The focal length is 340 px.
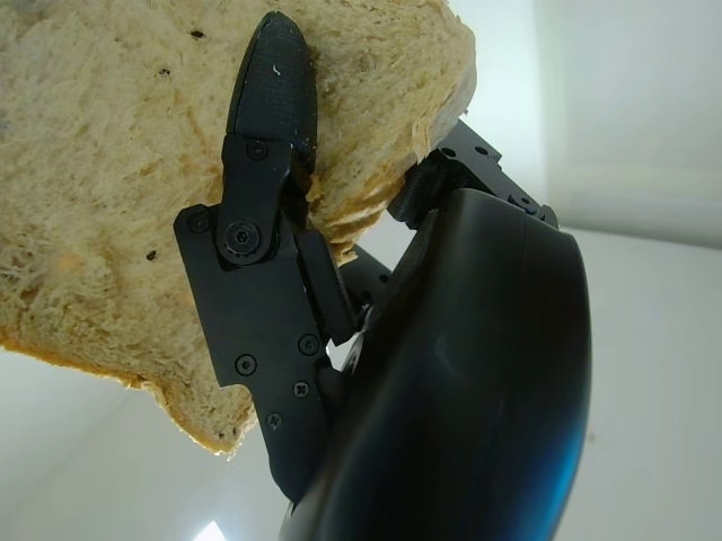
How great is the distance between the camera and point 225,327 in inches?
3.06

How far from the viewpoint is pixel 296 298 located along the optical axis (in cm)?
7.8

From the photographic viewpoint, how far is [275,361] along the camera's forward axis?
7.7 centimetres
